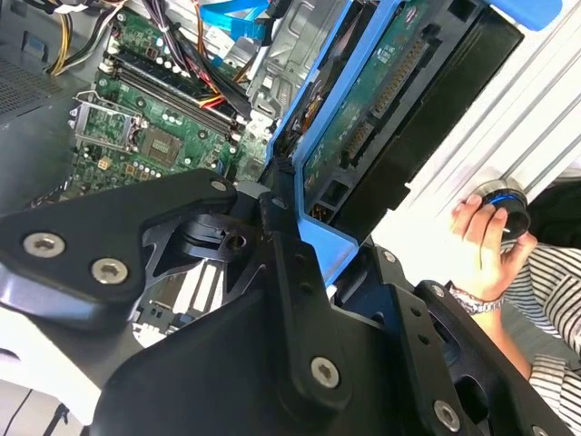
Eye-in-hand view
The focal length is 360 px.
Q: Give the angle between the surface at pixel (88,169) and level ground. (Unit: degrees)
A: around 3°
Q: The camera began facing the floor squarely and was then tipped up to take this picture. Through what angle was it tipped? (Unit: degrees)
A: around 32°
